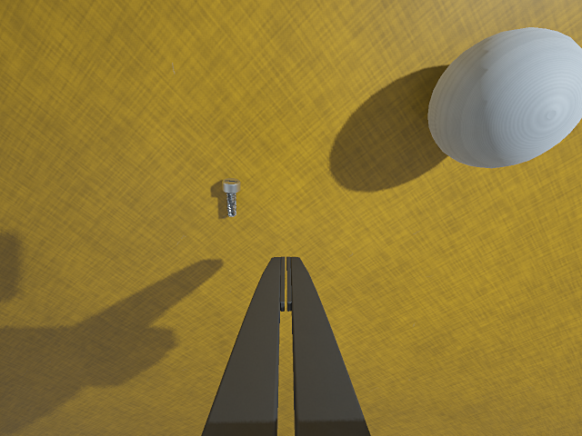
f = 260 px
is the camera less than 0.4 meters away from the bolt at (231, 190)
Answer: Yes.
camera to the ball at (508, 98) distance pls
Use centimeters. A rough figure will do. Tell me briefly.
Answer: The depth of the ball at (508, 98) is 10 centimeters.
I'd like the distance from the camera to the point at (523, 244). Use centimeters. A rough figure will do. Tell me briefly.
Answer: Seen from the camera, the point at (523, 244) lies at a depth of 19 centimeters.
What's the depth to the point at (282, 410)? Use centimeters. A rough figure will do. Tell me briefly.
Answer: The depth of the point at (282, 410) is 32 centimeters.
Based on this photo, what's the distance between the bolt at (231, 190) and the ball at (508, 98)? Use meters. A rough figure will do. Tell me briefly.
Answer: distance from the bolt at (231, 190) to the ball at (508, 98) is roughly 0.14 meters
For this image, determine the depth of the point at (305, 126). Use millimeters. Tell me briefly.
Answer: Measured from the camera, the point at (305, 126) is 152 millimeters away.
